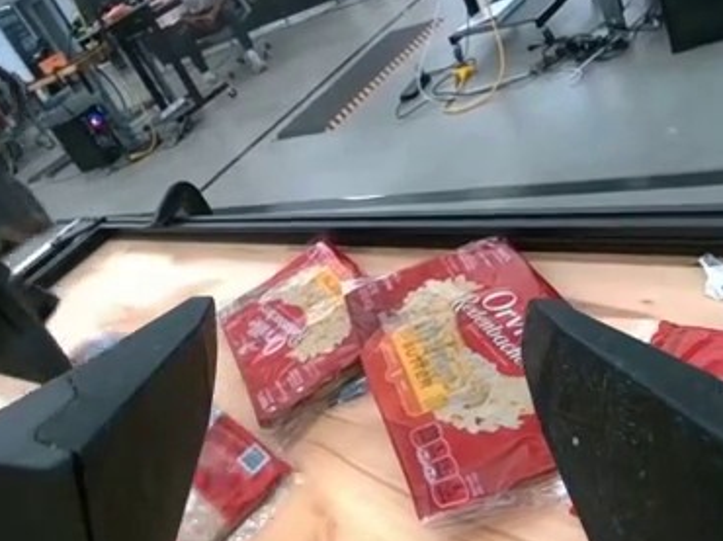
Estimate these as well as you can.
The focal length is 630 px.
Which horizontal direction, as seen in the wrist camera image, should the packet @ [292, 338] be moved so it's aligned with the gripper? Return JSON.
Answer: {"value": "right"}
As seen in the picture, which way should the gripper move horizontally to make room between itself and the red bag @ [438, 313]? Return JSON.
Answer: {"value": "left"}
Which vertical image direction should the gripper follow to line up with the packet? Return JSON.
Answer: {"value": "down"}
